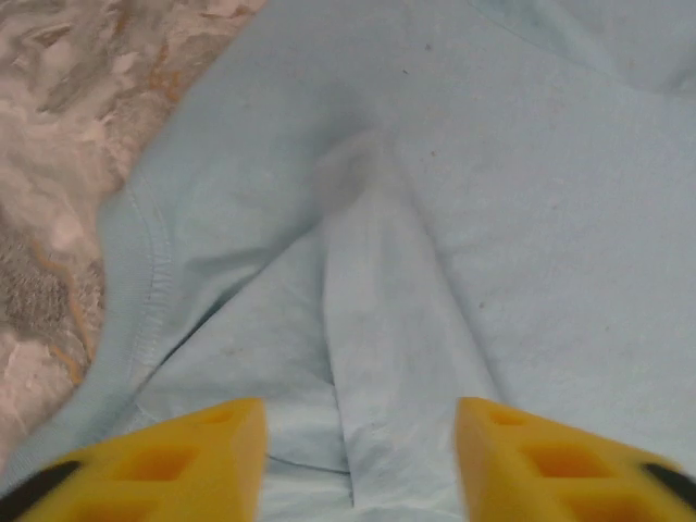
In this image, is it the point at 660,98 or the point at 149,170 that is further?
the point at 660,98

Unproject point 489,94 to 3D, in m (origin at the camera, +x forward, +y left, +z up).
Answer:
(0.203, -0.065, 0.080)

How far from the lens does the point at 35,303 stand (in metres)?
0.178

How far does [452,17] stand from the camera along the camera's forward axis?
0.648 ft

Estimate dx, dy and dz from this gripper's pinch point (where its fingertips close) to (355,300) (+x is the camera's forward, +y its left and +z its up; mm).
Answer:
(107, 0, 17)

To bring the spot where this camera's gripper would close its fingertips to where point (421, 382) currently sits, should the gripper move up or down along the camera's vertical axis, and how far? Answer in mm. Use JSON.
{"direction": "down", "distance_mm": 24}

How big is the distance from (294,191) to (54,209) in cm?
10.0

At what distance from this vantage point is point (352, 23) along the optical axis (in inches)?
7.51

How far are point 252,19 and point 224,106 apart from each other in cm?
4.0

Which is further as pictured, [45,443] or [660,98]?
[660,98]

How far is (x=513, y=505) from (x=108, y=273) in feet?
0.586

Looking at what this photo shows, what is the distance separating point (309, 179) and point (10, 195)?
0.123m

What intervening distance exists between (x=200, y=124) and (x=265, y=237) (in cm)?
5.6

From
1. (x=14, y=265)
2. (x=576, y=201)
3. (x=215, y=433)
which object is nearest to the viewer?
(x=215, y=433)

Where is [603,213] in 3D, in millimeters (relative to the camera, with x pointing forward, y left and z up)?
(217, -128, 25)

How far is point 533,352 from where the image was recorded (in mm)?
216

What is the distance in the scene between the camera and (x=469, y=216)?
20.5 centimetres

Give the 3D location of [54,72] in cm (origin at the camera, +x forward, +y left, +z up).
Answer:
(17.3, 12.3, 7.8)

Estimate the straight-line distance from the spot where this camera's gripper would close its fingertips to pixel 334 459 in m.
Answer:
0.126

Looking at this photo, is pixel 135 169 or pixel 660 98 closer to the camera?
pixel 135 169

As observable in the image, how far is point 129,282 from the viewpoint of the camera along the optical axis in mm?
183

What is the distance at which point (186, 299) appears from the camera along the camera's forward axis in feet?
0.615

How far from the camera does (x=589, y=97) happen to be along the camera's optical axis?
0.211 meters

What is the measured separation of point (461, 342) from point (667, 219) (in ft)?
0.423

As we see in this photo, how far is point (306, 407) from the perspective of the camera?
199mm

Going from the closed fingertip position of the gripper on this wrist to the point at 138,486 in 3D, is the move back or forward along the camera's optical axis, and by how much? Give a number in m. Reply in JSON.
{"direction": "back", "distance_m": 0.035}

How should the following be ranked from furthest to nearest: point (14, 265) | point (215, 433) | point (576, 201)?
point (576, 201)
point (14, 265)
point (215, 433)
